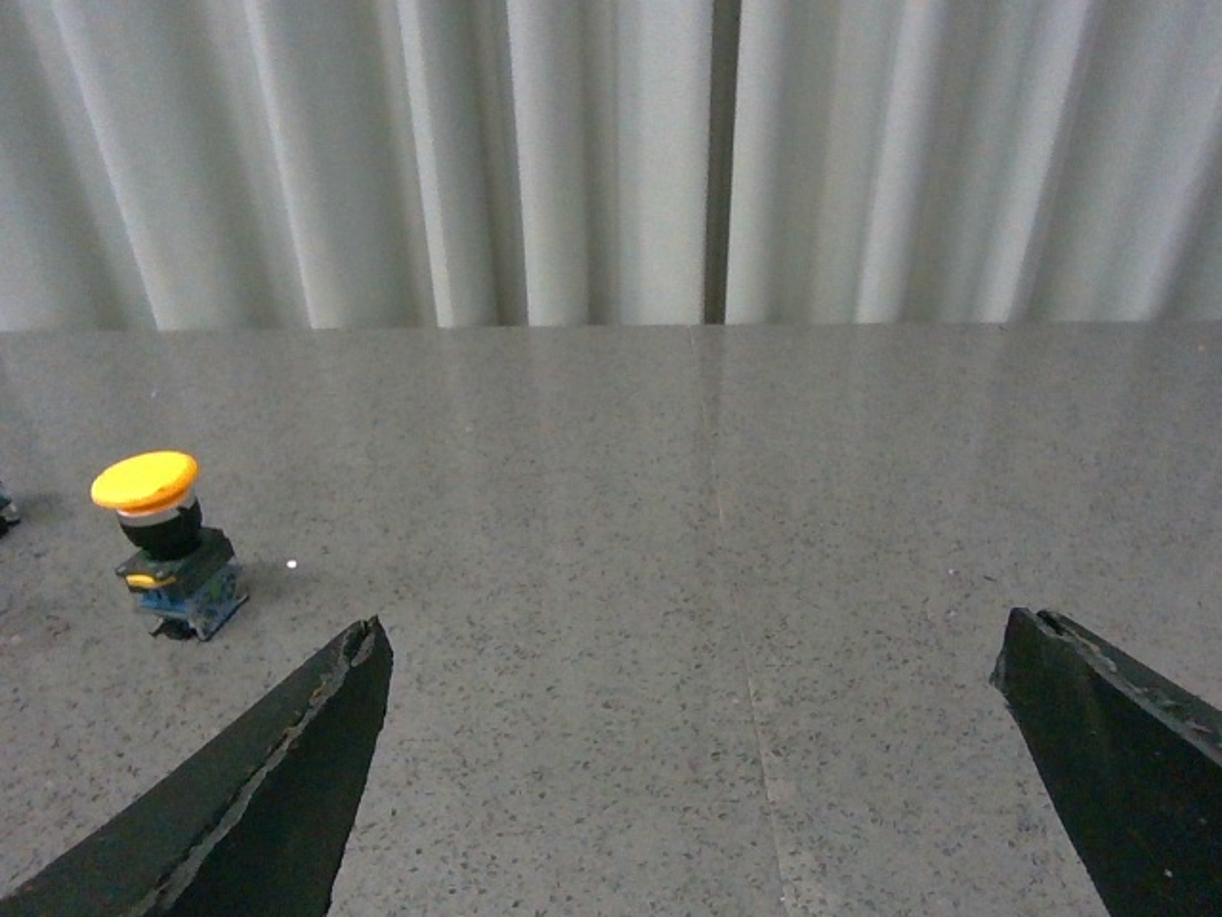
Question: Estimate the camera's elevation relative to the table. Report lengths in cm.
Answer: 23.5

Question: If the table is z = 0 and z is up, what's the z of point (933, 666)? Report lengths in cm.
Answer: 0.0

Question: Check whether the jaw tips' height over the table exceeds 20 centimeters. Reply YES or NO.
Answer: NO

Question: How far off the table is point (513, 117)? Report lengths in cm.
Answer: 16.9

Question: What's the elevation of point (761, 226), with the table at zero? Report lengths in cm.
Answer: 8.1

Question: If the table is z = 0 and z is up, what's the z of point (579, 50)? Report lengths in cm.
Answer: 21.6

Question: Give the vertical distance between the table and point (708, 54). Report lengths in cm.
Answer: 21.2

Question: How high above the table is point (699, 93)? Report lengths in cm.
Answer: 18.5

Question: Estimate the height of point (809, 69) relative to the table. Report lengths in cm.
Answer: 20.1

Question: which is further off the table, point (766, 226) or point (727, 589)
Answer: point (766, 226)

